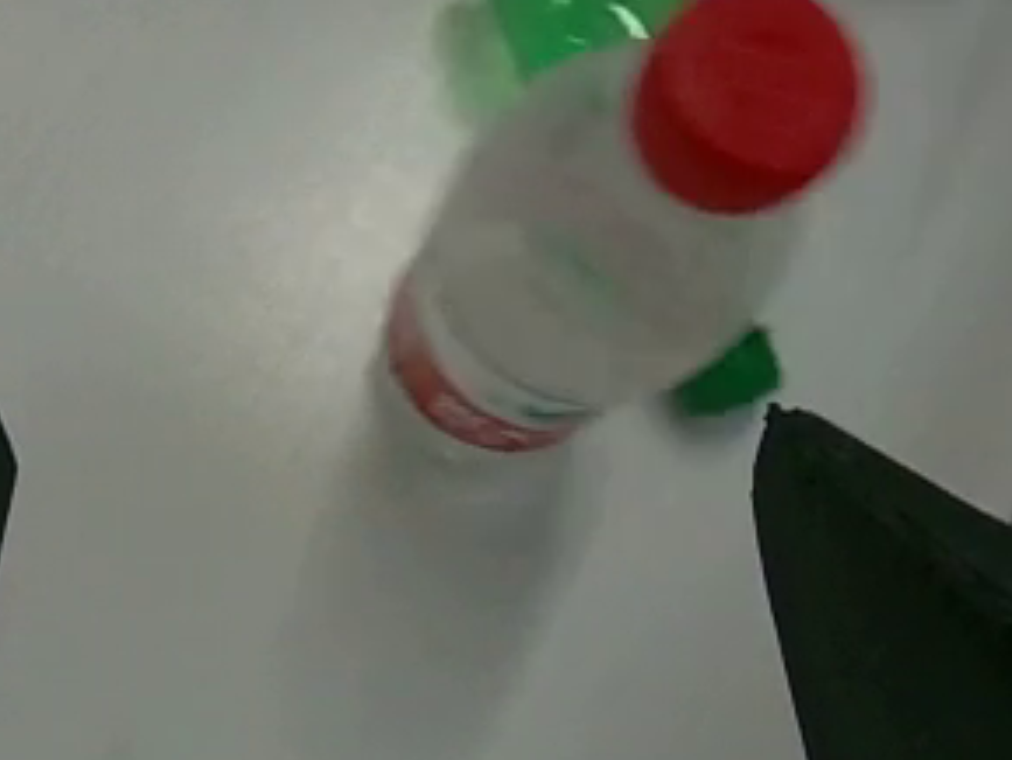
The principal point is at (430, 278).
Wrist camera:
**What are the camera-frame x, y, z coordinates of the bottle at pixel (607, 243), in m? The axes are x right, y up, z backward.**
0.030, 0.006, -0.232

